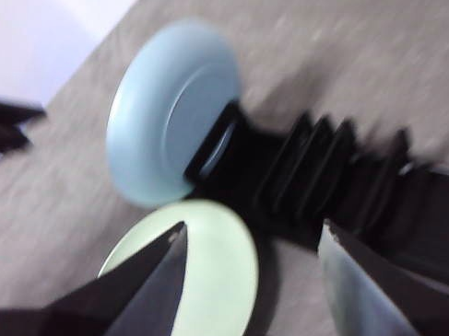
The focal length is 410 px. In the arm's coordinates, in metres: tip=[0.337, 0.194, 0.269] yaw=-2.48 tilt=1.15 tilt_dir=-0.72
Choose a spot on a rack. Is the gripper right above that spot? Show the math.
Rack: at (359, 181)
Spot straight below the gripper: below the picture
Gap right in the picture ≈ 0.017 m
Gap up in the picture ≈ 0.185 m
Picture right, in the arm's axes = (cos(yaw), sin(yaw)) = (cos(-2.48), sin(-2.48)) = (-0.789, -0.614)
Picture up, in the arm's axes = (-sin(yaw), cos(yaw)) = (0.614, -0.789)
Move = gap right × picture right + gap up × picture up = 0.017 × (-0.789, -0.614) + 0.185 × (0.614, -0.789) = (0.100, -0.156) m
New position = tip + move = (0.337, 0.194) + (0.100, -0.156) = (0.437, 0.038) m
Distance to move = √(0.100² + (-0.156)²) = 0.185 m
Lined up (within 0.02 m)? 0.185 ≥ 0.02, so no
